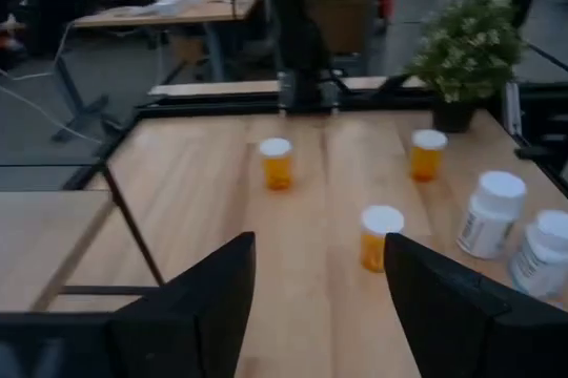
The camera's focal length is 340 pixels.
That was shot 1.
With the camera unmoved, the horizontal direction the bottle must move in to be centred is left.
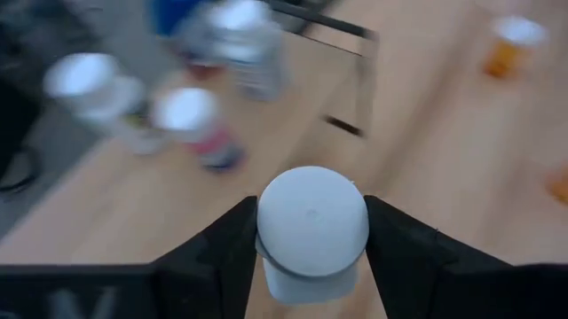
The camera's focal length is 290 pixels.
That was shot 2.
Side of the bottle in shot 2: left.
